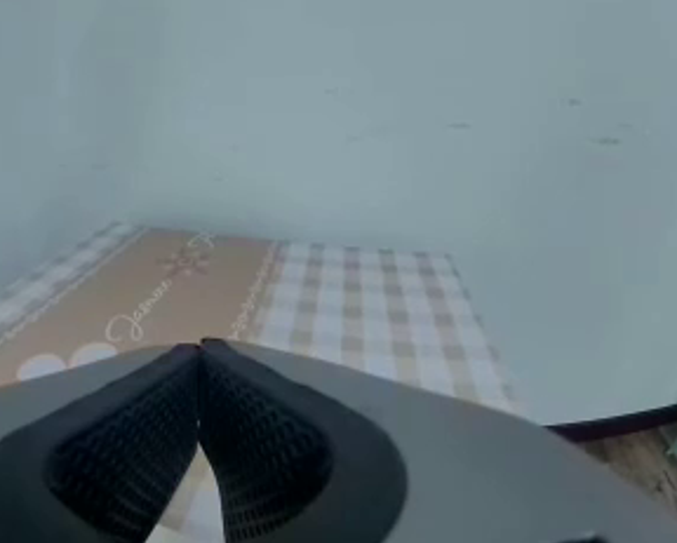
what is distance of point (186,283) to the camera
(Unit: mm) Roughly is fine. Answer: 561 mm.
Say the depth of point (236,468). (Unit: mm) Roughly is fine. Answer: 104 mm.
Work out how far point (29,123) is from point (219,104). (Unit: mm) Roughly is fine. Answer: 585 mm.
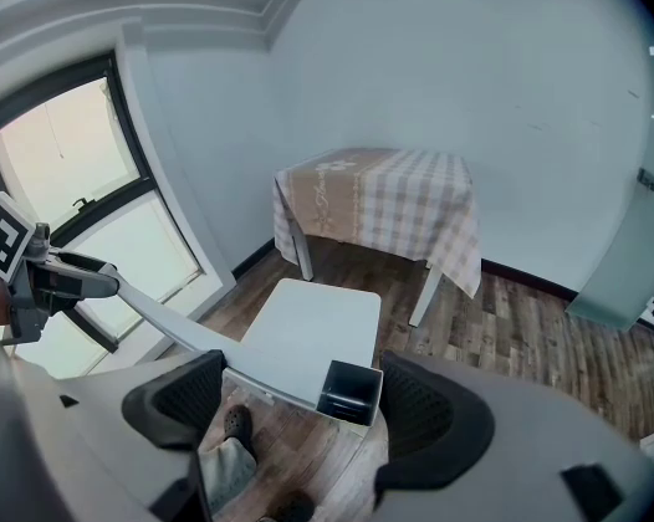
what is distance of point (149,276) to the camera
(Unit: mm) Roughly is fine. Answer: 983 mm.
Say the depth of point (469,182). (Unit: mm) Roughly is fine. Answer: 511 mm.
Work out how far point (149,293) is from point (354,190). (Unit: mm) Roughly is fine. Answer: 1480 mm.
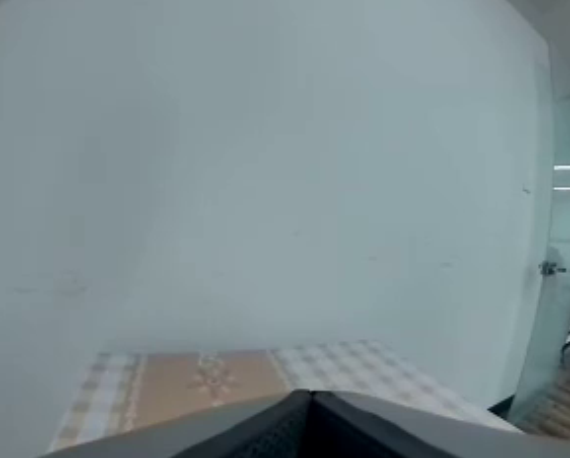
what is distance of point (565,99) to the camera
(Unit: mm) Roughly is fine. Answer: 1457 mm.
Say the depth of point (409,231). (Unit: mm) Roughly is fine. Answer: 976 mm.
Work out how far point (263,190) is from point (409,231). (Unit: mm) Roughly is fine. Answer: 531 mm.
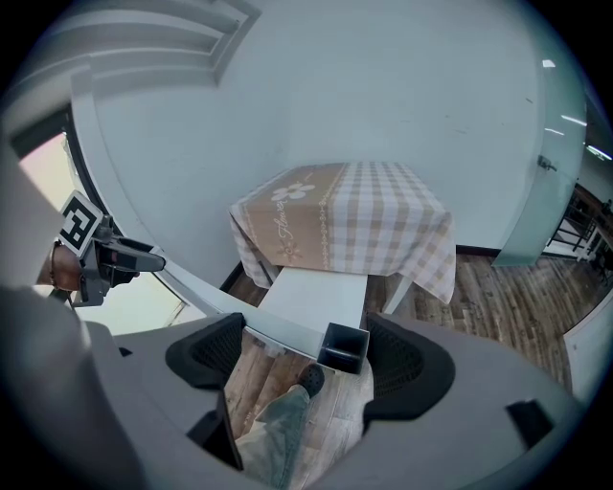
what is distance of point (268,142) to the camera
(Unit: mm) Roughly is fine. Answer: 864 mm.
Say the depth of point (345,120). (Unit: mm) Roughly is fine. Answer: 661 mm.
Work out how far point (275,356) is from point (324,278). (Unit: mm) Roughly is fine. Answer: 574 mm.
